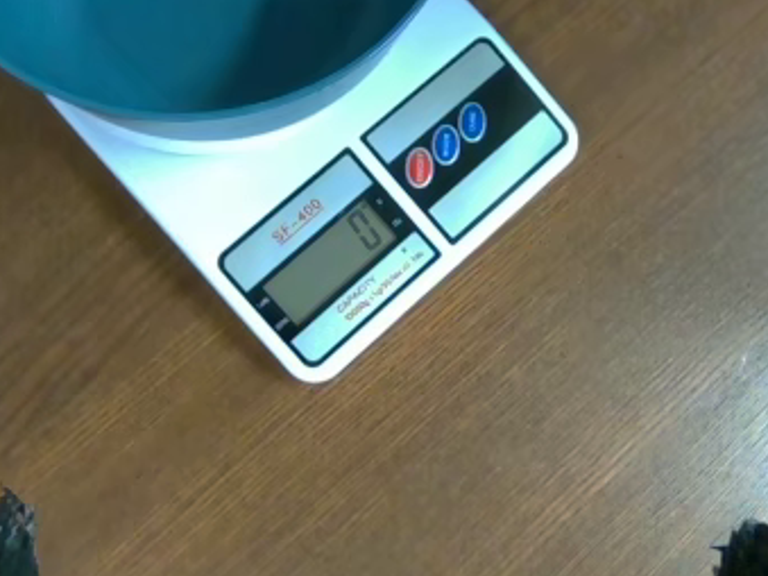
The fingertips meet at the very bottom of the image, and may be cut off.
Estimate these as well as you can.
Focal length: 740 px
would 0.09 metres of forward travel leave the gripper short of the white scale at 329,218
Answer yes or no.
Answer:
Yes.
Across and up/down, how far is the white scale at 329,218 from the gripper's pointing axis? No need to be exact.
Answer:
In the tool frame, pointing the fingers straight at the white scale at 329,218 calls for a shift of 2 centimetres left and 3 centimetres down.
